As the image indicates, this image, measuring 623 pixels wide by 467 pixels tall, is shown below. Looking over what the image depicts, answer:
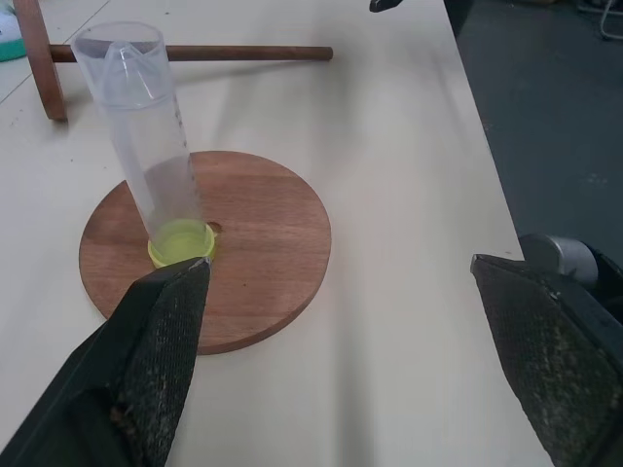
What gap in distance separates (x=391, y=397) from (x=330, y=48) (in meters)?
0.332

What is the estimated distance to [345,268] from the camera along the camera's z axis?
233mm

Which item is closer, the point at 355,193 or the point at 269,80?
the point at 355,193

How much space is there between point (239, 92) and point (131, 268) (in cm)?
19.8

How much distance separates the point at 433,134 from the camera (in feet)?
1.052

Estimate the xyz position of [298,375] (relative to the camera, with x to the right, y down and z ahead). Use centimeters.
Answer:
(-0.7, 7.0, 19.2)

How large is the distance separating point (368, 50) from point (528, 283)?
38.5cm

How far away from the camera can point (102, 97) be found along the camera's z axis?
0.128m

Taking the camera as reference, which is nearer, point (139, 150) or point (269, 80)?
point (139, 150)

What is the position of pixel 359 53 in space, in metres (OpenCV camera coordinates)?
(0.050, -0.189, 0.396)

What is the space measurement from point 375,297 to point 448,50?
1.068 ft

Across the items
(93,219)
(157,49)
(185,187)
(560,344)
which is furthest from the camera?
(93,219)

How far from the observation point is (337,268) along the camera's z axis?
9.15 inches

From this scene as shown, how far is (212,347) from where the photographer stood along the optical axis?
0.188m

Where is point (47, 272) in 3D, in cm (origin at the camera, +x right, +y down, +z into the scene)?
(-15.1, 2.1, 21.8)

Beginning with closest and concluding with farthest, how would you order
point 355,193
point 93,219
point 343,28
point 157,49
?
point 157,49 → point 93,219 → point 355,193 → point 343,28

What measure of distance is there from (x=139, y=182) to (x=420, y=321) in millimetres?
159

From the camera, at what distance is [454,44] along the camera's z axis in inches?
16.75

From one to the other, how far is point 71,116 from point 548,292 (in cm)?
35.1

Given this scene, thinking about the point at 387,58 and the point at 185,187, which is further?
the point at 387,58

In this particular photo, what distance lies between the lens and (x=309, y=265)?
218 mm

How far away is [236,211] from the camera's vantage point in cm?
23.6

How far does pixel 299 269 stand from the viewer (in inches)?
8.48
